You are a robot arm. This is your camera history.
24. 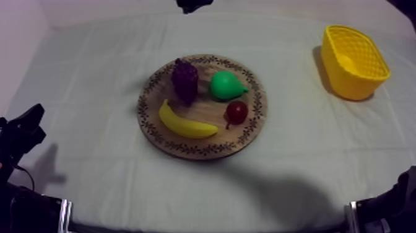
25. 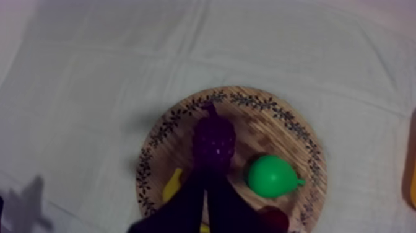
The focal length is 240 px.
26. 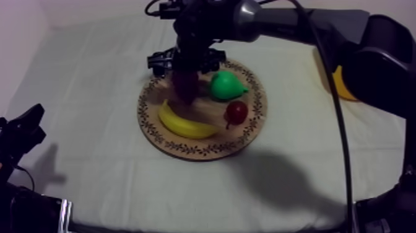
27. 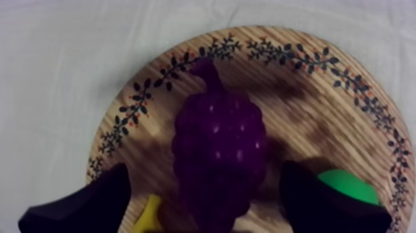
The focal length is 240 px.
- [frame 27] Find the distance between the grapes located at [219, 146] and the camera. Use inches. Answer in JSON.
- {"answer_in": 5.6}
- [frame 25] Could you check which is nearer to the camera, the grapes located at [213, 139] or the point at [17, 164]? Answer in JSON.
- {"answer": "grapes located at [213, 139]"}
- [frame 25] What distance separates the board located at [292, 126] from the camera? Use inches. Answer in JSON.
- {"answer_in": 14.7}
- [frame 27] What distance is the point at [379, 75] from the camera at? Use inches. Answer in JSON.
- {"answer_in": 7.1}
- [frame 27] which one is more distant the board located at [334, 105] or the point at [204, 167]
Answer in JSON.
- {"answer": "board located at [334, 105]"}
